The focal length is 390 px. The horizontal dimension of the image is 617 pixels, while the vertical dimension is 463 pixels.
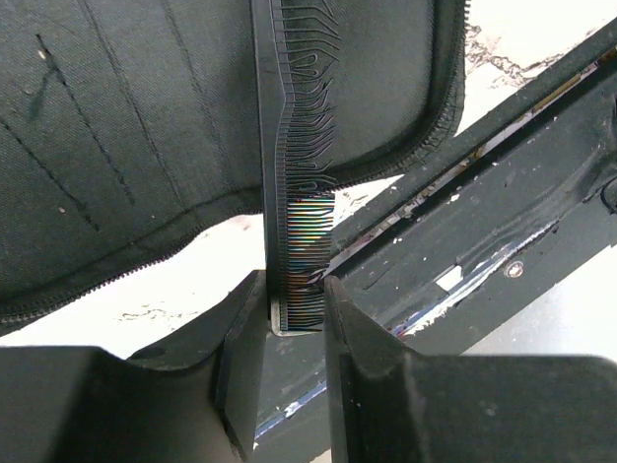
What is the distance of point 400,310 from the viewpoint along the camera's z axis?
0.23 meters

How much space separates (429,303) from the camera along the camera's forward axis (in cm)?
23.0

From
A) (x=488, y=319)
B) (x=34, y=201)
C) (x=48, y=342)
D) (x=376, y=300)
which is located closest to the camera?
(x=34, y=201)

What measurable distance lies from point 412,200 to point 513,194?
0.195ft

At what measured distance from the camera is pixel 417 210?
0.657 feet

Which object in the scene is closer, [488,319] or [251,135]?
[251,135]

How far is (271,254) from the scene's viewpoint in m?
0.14

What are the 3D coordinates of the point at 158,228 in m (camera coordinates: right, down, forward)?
(-0.058, -0.001, 0.150)

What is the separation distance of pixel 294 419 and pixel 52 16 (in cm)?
23.2

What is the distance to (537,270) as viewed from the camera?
0.801ft

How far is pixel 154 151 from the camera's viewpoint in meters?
0.14

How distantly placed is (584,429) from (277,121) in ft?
0.34

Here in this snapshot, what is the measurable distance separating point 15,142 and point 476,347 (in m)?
0.28

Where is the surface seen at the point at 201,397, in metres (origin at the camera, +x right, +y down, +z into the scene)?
(-0.017, 0.026, 0.060)

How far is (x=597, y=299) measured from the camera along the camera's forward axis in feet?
0.95

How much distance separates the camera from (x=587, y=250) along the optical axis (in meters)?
0.25

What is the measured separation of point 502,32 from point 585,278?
0.654ft

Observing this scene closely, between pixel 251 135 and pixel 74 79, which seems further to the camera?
pixel 251 135

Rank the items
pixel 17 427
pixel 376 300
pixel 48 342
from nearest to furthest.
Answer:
pixel 17 427 → pixel 48 342 → pixel 376 300

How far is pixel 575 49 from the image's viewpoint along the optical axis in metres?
0.18

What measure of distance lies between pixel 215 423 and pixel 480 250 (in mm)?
193

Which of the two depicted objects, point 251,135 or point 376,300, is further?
point 376,300

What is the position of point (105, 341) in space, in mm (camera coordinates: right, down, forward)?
(-90, 49, 169)
